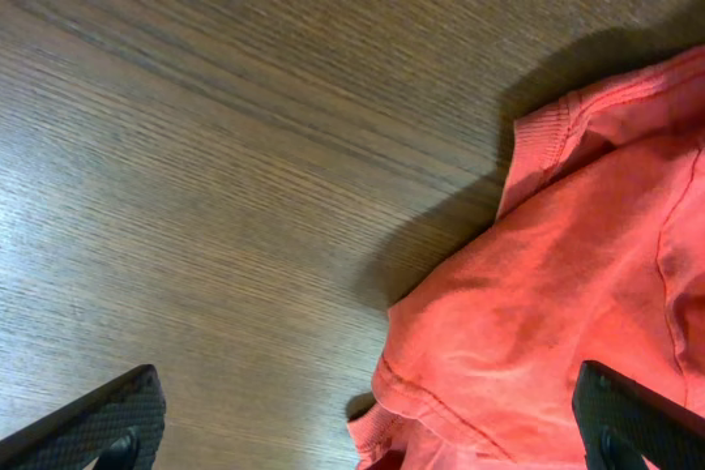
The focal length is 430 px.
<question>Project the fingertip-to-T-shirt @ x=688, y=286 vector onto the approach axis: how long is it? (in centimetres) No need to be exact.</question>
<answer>9 cm.</answer>
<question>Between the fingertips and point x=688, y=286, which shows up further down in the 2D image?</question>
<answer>The fingertips.</answer>
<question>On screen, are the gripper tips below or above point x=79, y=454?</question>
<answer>Above.</answer>
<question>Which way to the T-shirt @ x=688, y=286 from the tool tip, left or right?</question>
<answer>Right.</answer>
